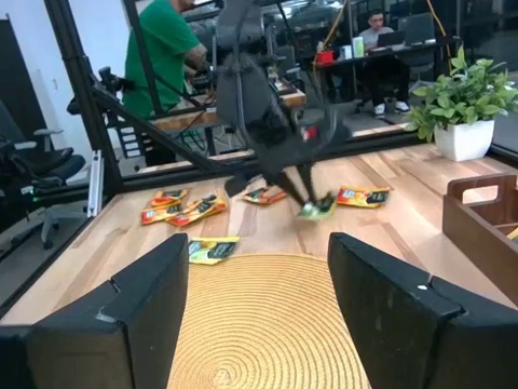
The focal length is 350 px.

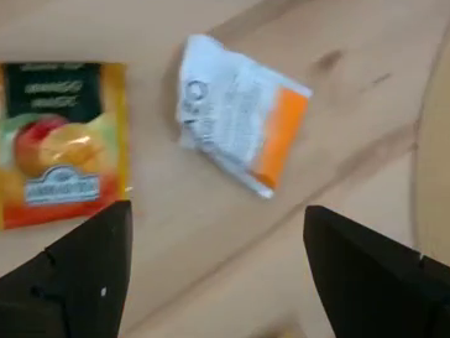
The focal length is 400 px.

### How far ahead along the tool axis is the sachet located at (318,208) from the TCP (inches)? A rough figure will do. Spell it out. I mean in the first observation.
fourteen inches

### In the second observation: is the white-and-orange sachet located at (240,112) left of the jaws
no

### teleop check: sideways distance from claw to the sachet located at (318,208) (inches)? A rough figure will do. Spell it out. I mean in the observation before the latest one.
right four inches

